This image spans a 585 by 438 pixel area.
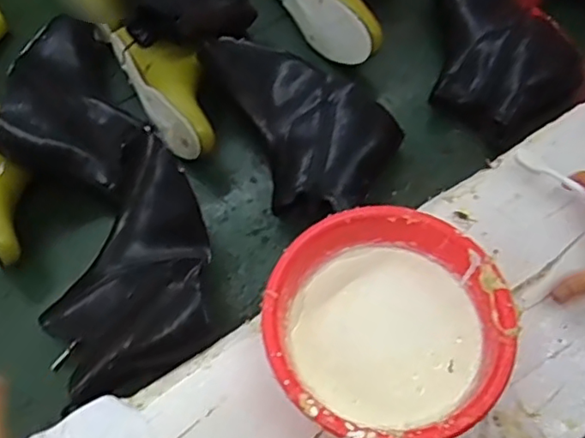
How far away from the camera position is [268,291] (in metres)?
0.466

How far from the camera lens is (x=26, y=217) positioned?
634 millimetres

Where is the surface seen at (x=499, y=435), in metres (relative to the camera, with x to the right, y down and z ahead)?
(0.169, 0.177, 0.472)

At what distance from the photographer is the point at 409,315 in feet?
1.637

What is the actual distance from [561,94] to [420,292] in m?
0.297

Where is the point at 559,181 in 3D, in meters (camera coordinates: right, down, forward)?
(0.260, -0.037, 0.562)

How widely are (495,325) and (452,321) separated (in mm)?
43

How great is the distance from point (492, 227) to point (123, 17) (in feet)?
1.612

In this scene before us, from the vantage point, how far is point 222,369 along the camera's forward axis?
1.682 feet

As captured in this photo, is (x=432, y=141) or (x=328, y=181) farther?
(x=432, y=141)

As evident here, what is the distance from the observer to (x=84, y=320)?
0.552m

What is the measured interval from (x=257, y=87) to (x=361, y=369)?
335 millimetres

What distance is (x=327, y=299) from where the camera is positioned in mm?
511

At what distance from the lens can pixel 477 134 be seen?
0.637 metres

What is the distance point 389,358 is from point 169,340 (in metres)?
0.197

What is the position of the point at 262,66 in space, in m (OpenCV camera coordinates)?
(-0.033, -0.169, 0.644)

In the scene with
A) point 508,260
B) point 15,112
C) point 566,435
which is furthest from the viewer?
point 15,112

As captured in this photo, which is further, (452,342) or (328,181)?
(328,181)

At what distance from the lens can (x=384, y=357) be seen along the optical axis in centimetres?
48.5

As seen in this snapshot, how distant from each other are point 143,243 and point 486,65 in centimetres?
42.3

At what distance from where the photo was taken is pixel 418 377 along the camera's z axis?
46.9cm

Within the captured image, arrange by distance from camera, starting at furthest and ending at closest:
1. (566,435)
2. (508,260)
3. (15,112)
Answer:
1. (15,112)
2. (508,260)
3. (566,435)

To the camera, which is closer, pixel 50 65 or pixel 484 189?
pixel 484 189
